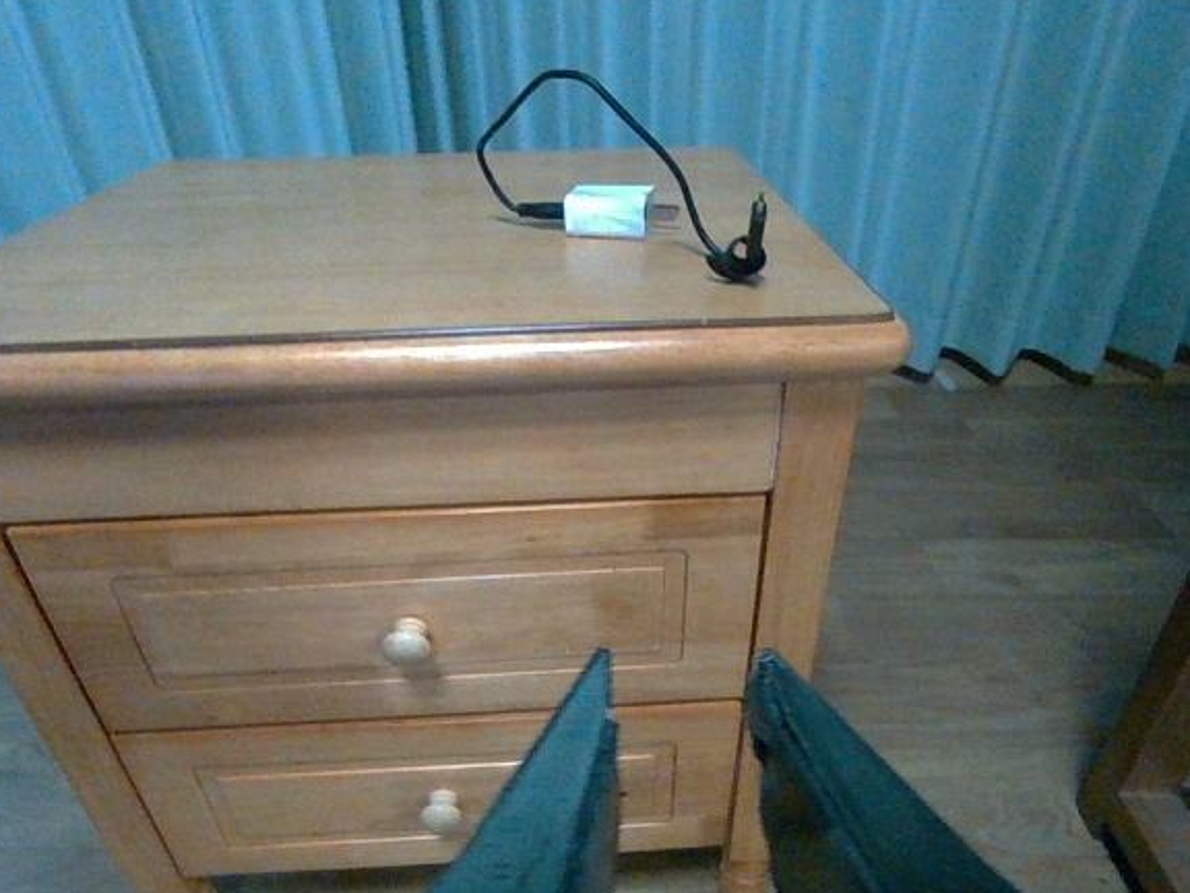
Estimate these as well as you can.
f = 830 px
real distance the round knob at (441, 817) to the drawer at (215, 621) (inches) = 8
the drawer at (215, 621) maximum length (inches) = 15
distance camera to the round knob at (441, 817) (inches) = 21
